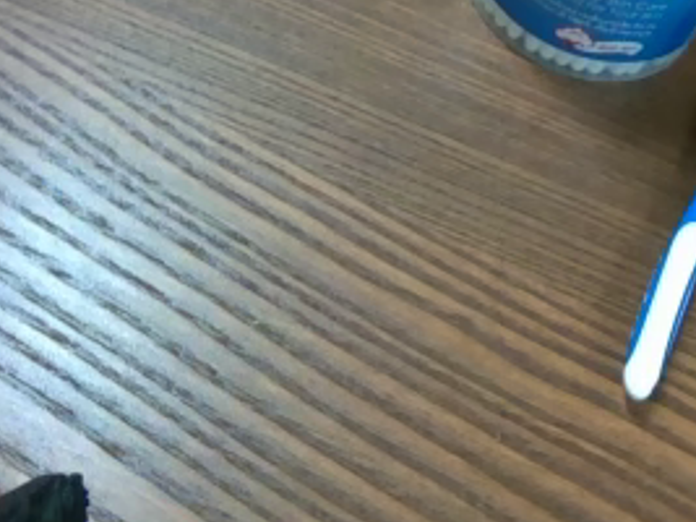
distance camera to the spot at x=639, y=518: 186 millimeters.
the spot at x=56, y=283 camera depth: 205 millimeters.
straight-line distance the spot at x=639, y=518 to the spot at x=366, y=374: 70 millimeters.
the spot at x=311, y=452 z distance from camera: 190 millimeters.
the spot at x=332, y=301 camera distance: 205 millimeters.
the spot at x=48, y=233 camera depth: 210 millimeters.
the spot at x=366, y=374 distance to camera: 198 millimeters.
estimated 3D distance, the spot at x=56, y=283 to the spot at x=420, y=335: 83 millimeters.
